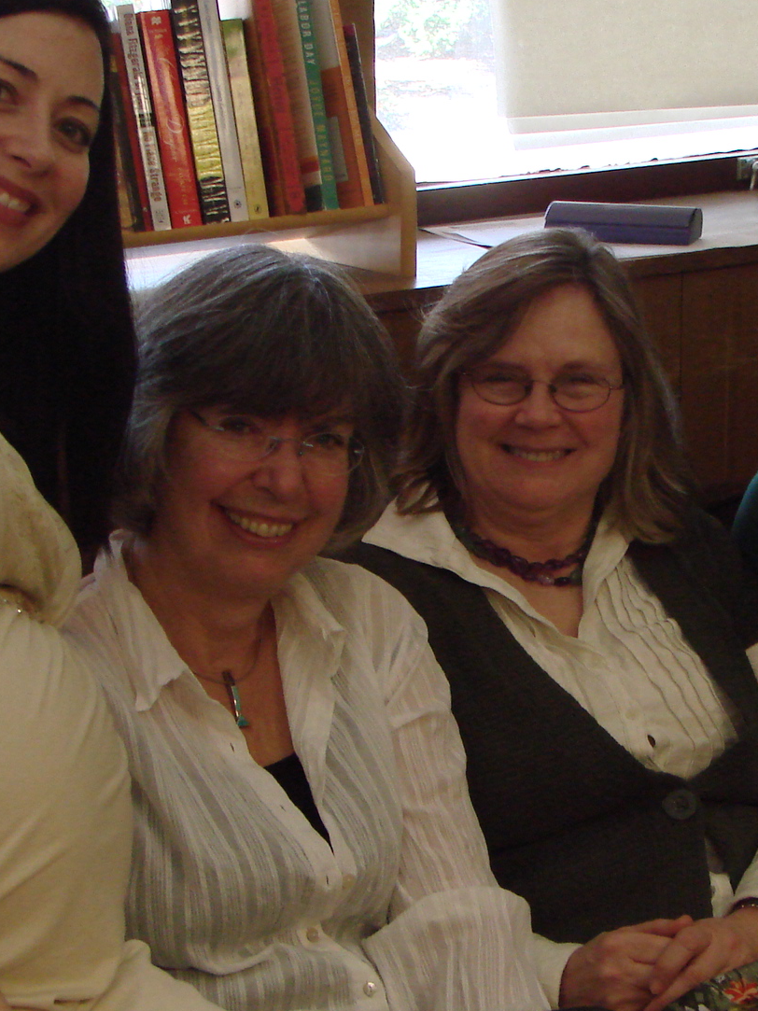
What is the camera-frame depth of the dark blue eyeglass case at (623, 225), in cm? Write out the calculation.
Edges: (544, 218), (702, 225)
True size across the view ≈ 22.2 cm
Size in the image = √((702 - 544)² + (225 - 218)²) = 158 px
Focal length ≈ 1720 px
Depth = focal length × true size / size in the image = 1720 × 22.2 / 158 = 241.7 cm
